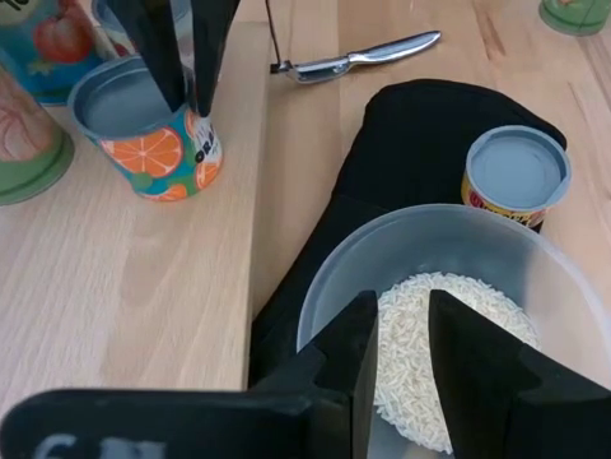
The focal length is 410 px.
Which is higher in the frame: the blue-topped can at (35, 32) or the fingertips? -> the blue-topped can at (35, 32)
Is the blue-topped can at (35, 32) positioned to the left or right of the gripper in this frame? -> left
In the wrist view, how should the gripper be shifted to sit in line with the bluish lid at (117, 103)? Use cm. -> 14.5 left, 4.6 up
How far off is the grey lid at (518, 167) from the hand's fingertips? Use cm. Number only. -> 19.5
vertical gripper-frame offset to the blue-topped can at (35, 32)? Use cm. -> 8.6 up
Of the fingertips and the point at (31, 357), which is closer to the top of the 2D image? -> the fingertips
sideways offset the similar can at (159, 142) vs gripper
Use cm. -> 11.8 left
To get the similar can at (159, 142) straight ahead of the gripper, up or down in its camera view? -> up
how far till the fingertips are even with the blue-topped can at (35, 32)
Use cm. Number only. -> 18.0
